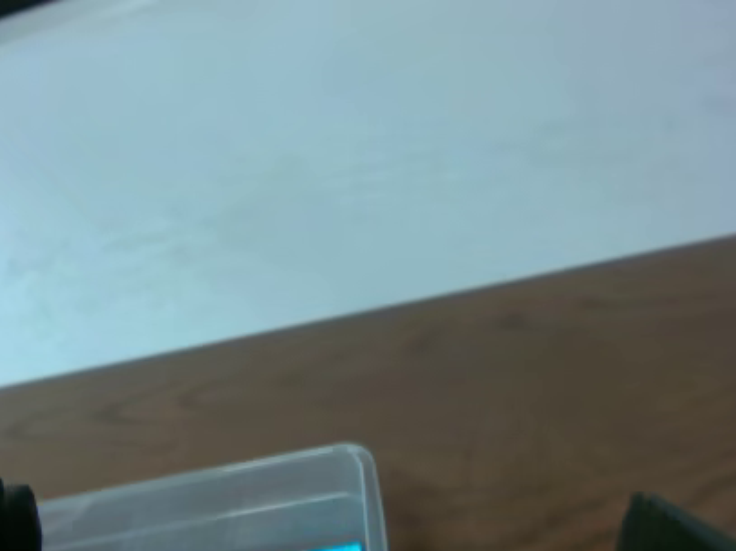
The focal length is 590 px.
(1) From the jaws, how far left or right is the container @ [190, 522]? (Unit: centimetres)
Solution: Roughly 8.3 centimetres left for the container @ [190, 522].
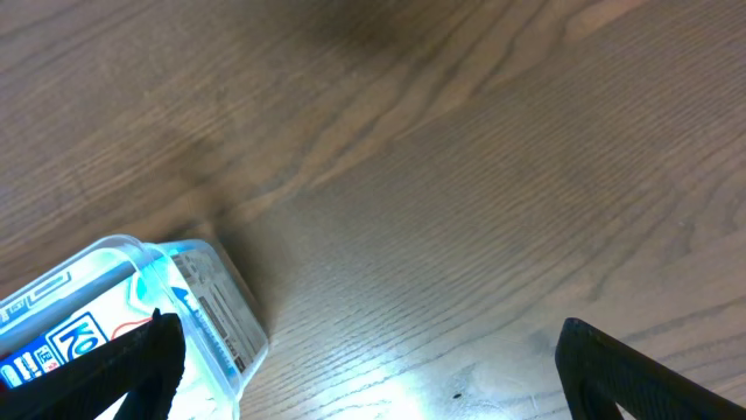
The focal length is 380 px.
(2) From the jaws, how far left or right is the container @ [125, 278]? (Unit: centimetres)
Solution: Roughly 18.6 centimetres left for the container @ [125, 278].
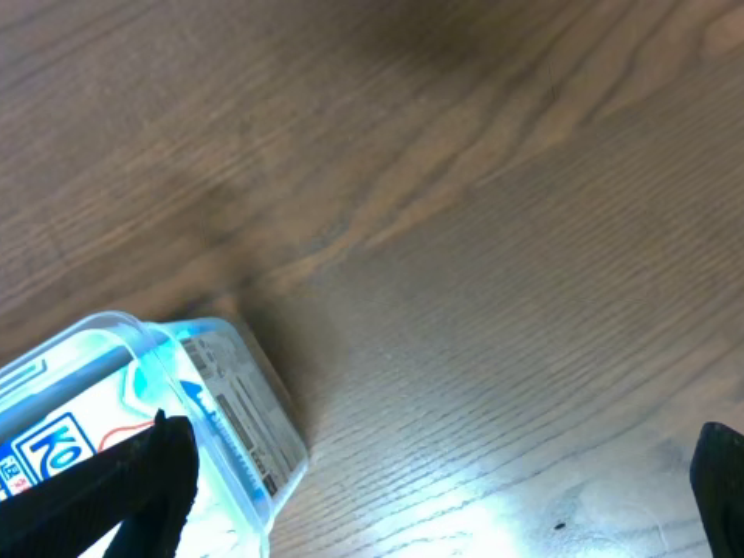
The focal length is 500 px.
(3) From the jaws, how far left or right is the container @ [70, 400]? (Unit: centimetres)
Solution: Roughly 21.1 centimetres left for the container @ [70, 400].
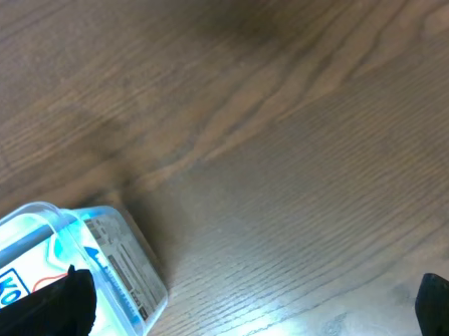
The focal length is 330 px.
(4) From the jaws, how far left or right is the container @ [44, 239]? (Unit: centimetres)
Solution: Roughly 18.5 centimetres left for the container @ [44, 239].
